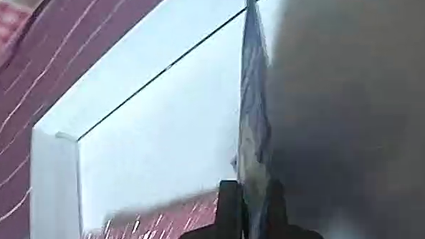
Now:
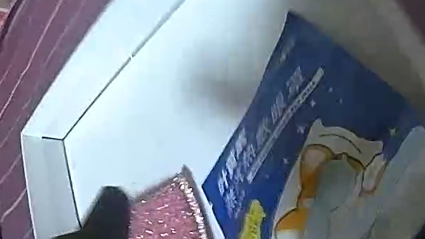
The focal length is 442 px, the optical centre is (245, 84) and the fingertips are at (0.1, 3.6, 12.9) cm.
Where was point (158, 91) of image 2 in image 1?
[186, 109]
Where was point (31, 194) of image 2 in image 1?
[34, 197]
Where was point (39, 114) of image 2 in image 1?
[53, 119]
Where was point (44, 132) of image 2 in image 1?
[58, 130]
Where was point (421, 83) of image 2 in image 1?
out of view
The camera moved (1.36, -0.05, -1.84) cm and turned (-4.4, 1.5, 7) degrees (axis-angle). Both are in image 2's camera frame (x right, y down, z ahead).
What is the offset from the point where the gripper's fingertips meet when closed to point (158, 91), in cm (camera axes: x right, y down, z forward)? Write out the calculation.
Same point in image 1: (186, 109)
Lens distortion: too large to triangulate
Depth by eye ≈ 25.6 cm
Right of the camera = (x - centre x) · depth / focal length = (158 - 245) · 25.6 / 442 = -5.0 cm
Down from the camera = (y - centre y) · depth / focal length = (91 - 84) · 25.6 / 442 = 0.4 cm
From the fingertips = (right, down, depth) - fingertips = (-5.0, 0.4, 25.6) - (0.1, 3.6, 12.9) = (-5.1, -3.2, 12.7) cm
Would the fingertips close on that exact spot? no
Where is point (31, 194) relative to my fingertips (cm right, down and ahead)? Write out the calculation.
Same point in image 1: (34, 197)
Lens distortion: too large to triangulate
Depth by eye ≈ 28.2 cm
Right of the camera ≈ -15.2 cm
Down from the camera ≈ 7.9 cm
From the fingertips = (right, down, depth) - fingertips = (-15.2, 7.9, 28.2) - (0.1, 3.6, 12.9) = (-15.3, 4.3, 15.3) cm
Would the fingertips close on that exact spot? no
